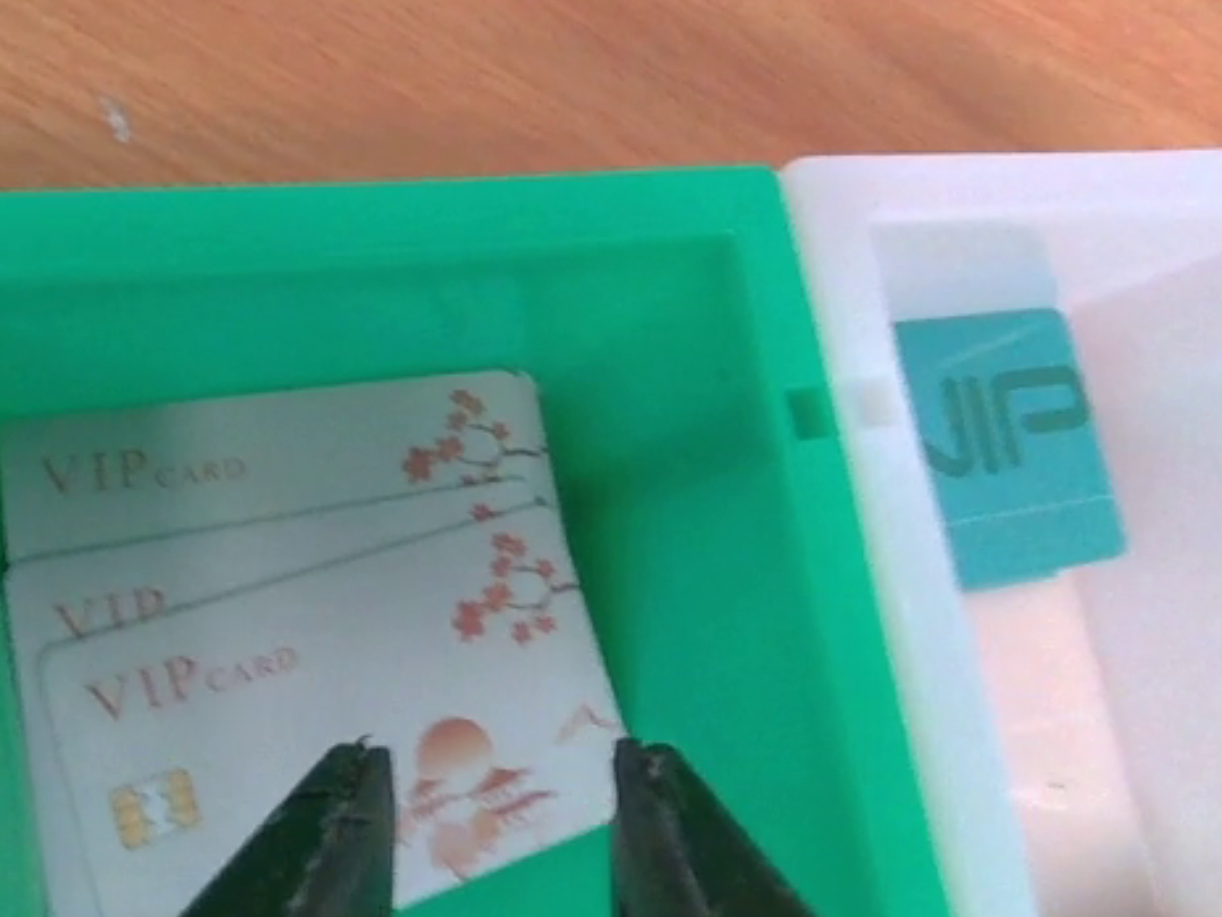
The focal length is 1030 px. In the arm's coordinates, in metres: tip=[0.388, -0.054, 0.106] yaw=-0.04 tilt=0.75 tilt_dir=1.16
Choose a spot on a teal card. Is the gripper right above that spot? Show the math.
Teal card: at (1007, 420)
Where the gripper would land: (336, 745)
Gap right in the image ≈ 0.130 m
Gap up in the image ≈ 0.064 m
Image right, in the arm's axes = (cos(yaw), sin(yaw)) = (cos(-0.04), sin(-0.04)) = (0.999, -0.040)
Image up, in the arm's axes = (-sin(yaw), cos(yaw)) = (0.040, 0.999)
Move = gap right × image right + gap up × image up = 0.130 × (0.999, -0.040) + 0.064 × (0.040, 0.999) = (0.132, 0.059) m
New position = tip + move = (0.388, -0.054) + (0.132, 0.059) = (0.520, 0.005) m
Distance to move = √(0.132² + 0.059²) = 0.145 m
Lined up (within 0.02 m)? 0.145 ≥ 0.02, so no
